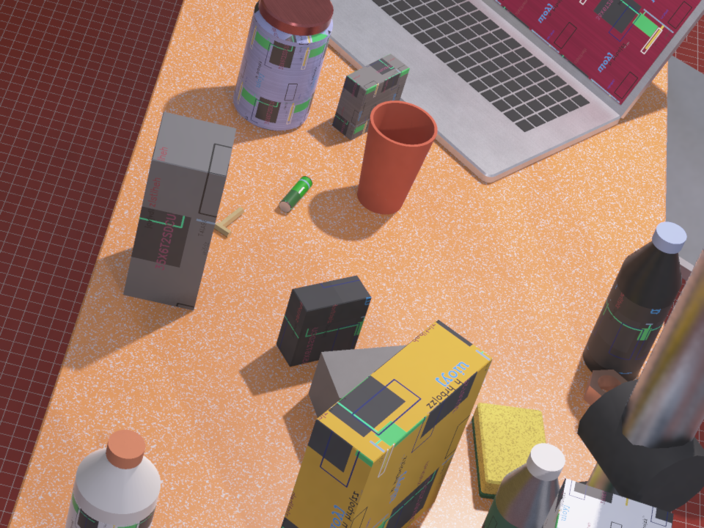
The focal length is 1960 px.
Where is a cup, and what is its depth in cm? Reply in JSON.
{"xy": [394, 154], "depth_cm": 198.6}
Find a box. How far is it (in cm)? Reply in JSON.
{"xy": [368, 94], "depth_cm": 209.0}
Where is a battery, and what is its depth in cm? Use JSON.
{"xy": [295, 193], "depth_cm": 202.5}
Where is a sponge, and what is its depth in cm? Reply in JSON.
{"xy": [503, 442], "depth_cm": 182.7}
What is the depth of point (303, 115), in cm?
210.9
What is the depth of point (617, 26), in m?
2.261
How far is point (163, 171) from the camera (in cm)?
177.4
